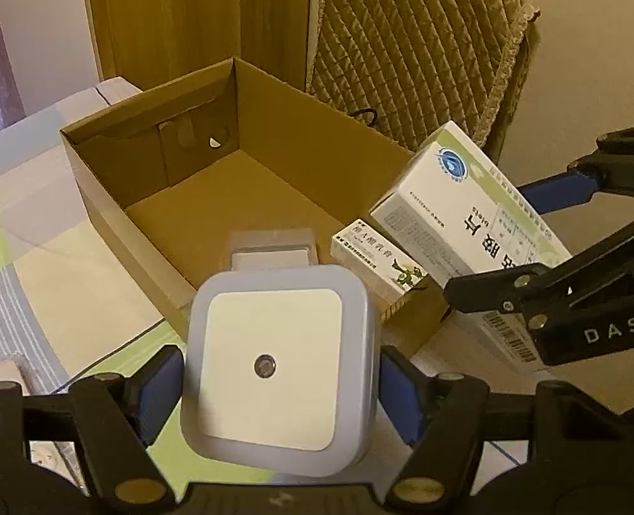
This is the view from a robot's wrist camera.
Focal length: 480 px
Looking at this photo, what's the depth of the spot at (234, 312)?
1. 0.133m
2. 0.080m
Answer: 1
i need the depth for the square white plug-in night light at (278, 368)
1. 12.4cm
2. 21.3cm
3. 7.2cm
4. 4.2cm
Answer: 1
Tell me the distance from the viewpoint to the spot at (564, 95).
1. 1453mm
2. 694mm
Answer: 2
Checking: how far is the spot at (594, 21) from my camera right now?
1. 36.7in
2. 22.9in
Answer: 2
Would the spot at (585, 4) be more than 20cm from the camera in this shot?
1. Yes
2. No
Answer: 1
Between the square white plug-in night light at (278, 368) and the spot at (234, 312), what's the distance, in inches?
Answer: 0.8in
